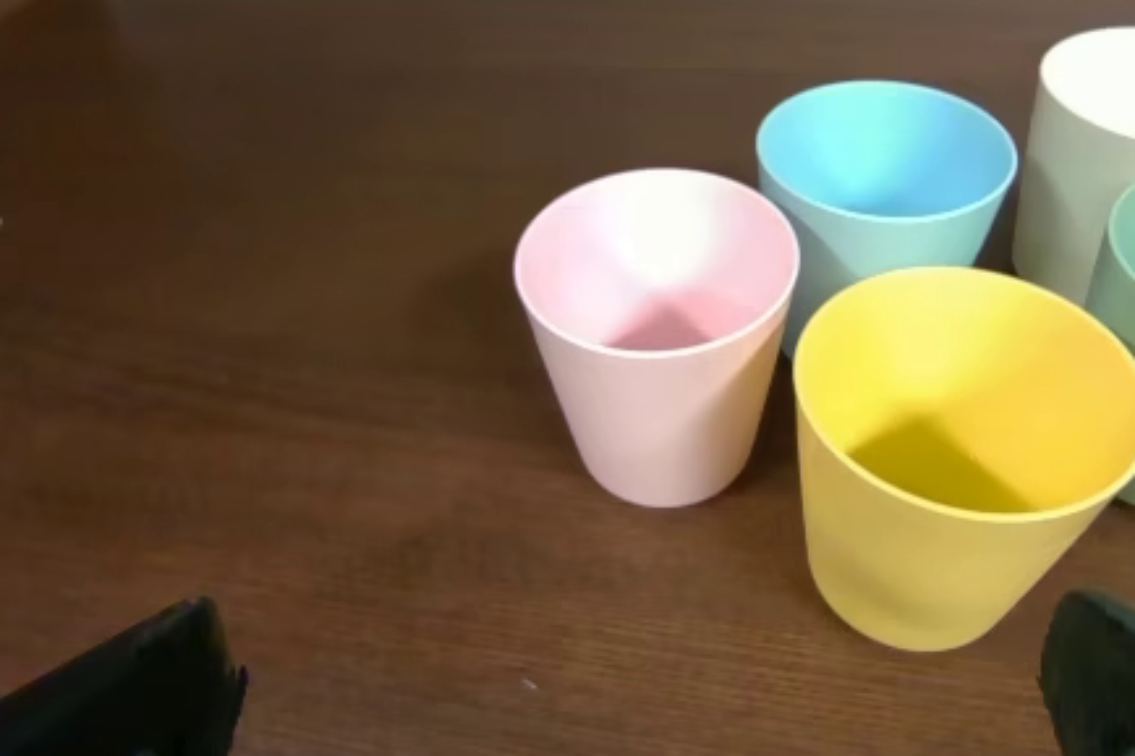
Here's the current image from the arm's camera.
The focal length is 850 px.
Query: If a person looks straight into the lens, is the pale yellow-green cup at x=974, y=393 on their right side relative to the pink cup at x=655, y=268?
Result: No.
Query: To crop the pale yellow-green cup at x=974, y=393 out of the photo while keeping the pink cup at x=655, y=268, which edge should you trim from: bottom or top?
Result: Bottom.
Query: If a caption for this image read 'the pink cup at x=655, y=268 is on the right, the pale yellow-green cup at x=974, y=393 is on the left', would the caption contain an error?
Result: Yes.
